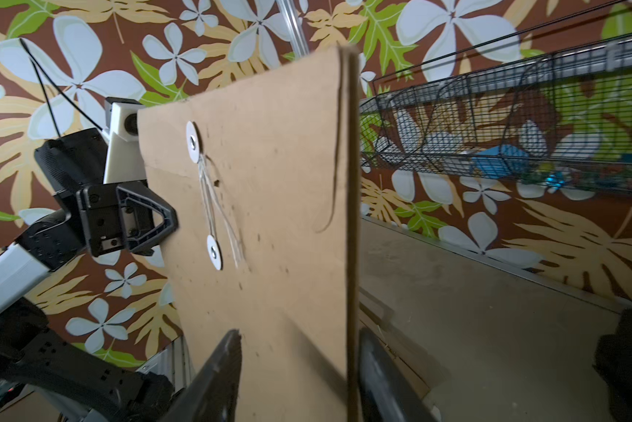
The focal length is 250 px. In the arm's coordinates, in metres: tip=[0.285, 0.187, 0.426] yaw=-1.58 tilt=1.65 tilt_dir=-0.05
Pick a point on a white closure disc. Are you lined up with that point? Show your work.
White closure disc: at (213, 249)
Spot straight below the gripper: (311, 370)
Gap right in the image ≈ -0.056 m
Gap up in the image ≈ 0.073 m
Image right, in the arm's axes = (cos(yaw), sin(yaw)) = (cos(-1.58), sin(-1.58)) = (-0.009, -1.000)
Image up, in the arm's axes = (-sin(yaw), cos(yaw)) = (1.000, -0.009)
Move = gap right × image right + gap up × image up = -0.056 × (-0.009, -1.000) + 0.073 × (1.000, -0.009) = (0.074, 0.055) m
Target = tip + move = (0.285, 0.187) + (0.074, 0.055) = (0.359, 0.242) m
Length of the move = √(0.074² + 0.055²) = 0.092 m
Lined up (within 0.02 m)? 0.092 ≥ 0.02, so no
